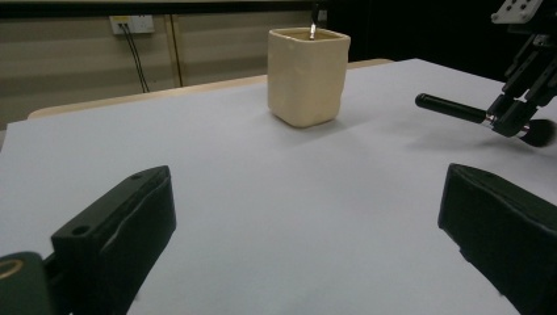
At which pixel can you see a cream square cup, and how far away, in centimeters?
(306,75), 32.3 centimeters

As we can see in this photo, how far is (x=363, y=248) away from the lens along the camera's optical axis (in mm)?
210

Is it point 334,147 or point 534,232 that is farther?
point 334,147

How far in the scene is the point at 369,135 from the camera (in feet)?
1.181

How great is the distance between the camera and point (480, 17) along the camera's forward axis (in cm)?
101.1

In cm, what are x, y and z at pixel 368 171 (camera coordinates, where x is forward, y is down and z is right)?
(29.5, 1.4, 9.2)

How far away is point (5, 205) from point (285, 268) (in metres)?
0.238

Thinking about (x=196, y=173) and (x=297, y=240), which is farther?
(x=196, y=173)

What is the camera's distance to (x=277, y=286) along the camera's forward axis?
0.182 meters

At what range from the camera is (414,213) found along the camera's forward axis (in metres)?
0.244

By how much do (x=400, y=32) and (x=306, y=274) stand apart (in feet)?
4.733

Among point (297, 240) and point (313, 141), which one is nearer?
point (297, 240)

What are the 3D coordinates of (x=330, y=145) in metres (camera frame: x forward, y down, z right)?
(0.338, -0.015, 0.060)

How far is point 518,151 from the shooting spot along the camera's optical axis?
340 millimetres

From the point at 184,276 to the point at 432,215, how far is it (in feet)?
0.668

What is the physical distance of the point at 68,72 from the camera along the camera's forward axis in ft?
3.941

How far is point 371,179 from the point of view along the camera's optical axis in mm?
284

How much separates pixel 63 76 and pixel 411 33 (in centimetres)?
153.3
